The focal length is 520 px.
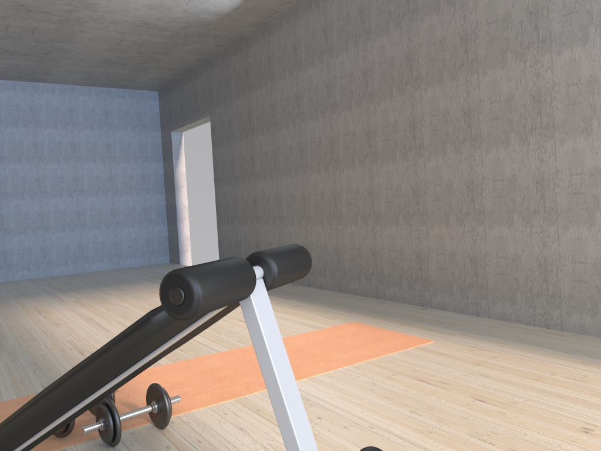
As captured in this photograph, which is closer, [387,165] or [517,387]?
[517,387]

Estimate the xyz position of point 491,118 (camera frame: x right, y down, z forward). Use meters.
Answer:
(1.23, -0.69, 3.36)

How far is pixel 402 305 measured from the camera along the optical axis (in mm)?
4055

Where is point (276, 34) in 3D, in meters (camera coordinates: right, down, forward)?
(-0.25, -1.97, 5.38)

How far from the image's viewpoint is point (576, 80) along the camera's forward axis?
9.50ft

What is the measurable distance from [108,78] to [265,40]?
3006mm

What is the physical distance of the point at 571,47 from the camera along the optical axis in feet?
9.52

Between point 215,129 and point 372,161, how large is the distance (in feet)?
10.0

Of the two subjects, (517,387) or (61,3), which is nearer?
(517,387)

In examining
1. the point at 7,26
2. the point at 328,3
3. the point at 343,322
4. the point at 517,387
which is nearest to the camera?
the point at 517,387

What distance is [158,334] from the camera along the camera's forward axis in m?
0.93

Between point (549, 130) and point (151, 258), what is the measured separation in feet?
21.7

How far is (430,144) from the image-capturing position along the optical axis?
379cm

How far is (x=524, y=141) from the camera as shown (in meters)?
3.18

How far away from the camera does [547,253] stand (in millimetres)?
3107

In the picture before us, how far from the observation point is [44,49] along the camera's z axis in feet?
19.6

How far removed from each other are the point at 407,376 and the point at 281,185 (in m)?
3.34

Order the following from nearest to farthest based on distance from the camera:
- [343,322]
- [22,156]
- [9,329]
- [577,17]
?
[577,17] < [343,322] < [9,329] < [22,156]

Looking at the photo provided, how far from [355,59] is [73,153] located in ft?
16.5

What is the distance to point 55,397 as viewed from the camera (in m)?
1.01

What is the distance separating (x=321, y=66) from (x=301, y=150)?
82cm

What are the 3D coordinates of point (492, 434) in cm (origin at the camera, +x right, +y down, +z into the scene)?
(67, 73, 181)

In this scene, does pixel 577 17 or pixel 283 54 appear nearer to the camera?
pixel 577 17
